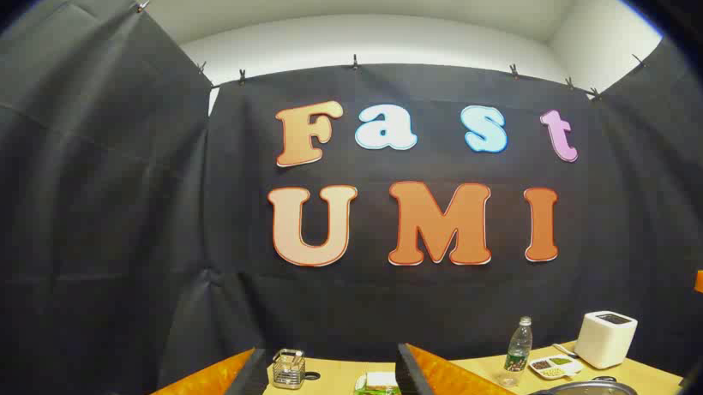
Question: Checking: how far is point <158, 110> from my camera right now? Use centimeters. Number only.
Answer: 73.1

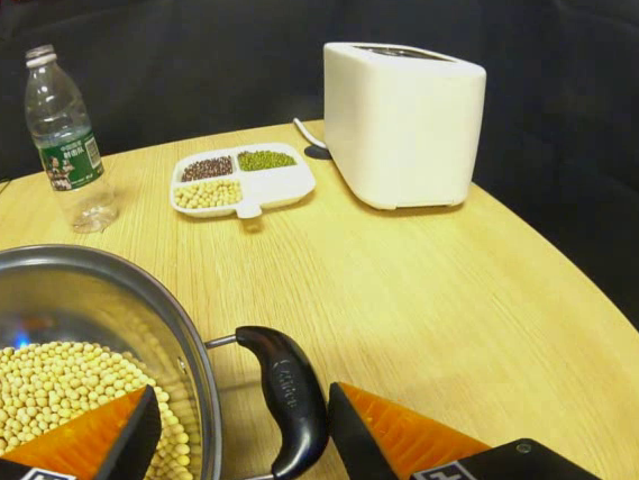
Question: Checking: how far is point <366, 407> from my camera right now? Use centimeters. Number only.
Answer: 12.2

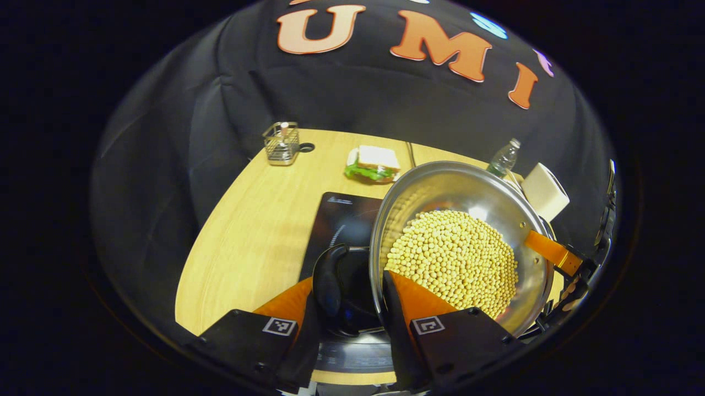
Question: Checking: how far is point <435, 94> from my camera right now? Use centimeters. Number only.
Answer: 48.6

